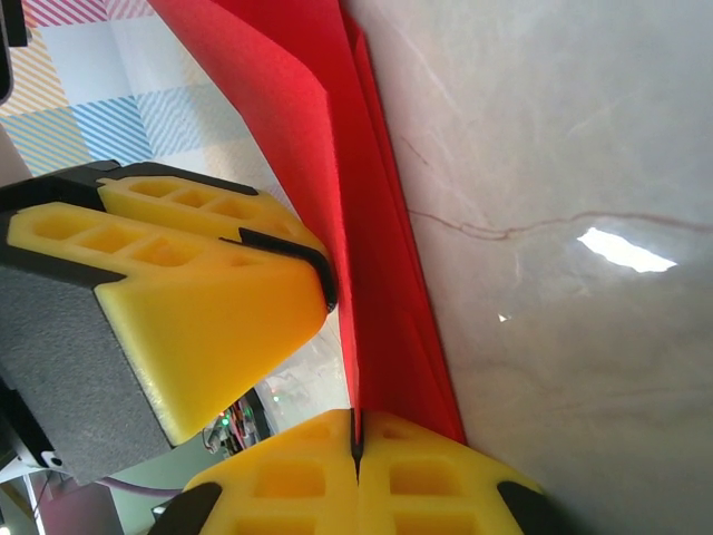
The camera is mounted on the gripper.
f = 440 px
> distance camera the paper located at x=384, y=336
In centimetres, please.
Close to 7.9 cm.
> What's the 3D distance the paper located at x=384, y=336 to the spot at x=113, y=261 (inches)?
~2.0 in
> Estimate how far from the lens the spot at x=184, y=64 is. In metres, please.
Roughly 0.190 m from the viewpoint.
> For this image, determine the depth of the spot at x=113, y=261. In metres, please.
0.079 m.
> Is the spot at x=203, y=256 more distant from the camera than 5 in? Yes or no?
No.
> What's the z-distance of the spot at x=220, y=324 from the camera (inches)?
Roughly 3.2 in.
